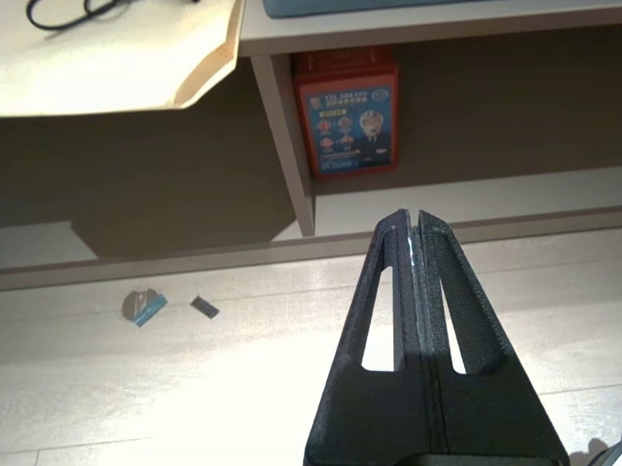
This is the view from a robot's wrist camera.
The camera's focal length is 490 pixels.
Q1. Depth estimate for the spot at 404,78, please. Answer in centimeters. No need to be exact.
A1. approx. 86 centimeters

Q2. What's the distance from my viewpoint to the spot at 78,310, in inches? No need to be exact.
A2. approx. 32 inches

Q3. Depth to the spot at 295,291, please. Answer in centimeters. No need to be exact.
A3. approx. 77 centimeters

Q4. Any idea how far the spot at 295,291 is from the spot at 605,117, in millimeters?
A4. approx. 594 millimeters

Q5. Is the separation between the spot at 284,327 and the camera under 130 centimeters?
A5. yes

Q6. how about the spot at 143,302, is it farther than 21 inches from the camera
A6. yes

